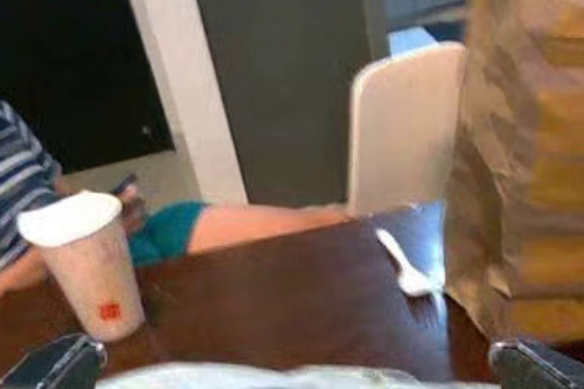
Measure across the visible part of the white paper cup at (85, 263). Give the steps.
Physical span ≈ 14.4 cm
Endpoints: (64, 200), (112, 340)
Span in the image = √((112 - 64)² + (340 - 200)²) = 148 px
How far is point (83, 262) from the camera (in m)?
0.582
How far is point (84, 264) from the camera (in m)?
0.583
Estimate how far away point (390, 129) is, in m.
0.983
